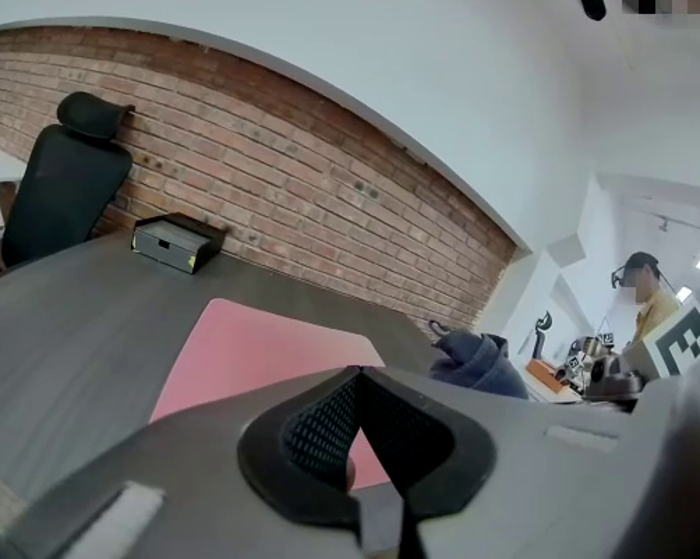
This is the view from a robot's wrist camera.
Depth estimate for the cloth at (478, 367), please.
12.9 cm

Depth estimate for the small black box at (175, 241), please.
46.3 cm

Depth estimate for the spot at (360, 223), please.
84.1 cm

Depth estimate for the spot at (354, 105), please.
57.8 cm

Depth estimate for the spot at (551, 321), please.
150.0 cm

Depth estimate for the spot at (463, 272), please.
110.1 cm

